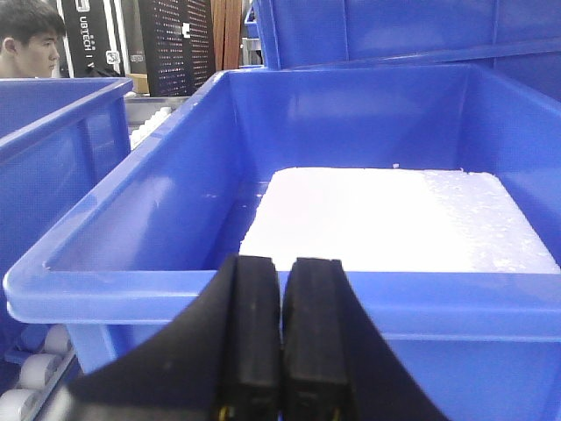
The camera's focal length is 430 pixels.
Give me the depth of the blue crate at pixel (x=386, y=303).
The distance from the camera to the blue crate at pixel (x=386, y=303) is 15.1 cm.
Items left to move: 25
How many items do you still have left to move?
You have 25 items left to move.
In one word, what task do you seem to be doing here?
Picking
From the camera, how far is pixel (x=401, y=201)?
The camera is separated from pixel (x=401, y=201) by 42.1 cm.
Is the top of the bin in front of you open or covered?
Open at the top
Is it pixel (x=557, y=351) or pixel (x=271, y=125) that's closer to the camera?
Looking at pixel (x=557, y=351) and pixel (x=271, y=125), what sits nearer the lens is pixel (x=557, y=351).
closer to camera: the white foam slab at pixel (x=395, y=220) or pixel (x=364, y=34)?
Of the white foam slab at pixel (x=395, y=220) and pixel (x=364, y=34), the camera is closer to the white foam slab at pixel (x=395, y=220).
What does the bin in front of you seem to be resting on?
A roller conveyor
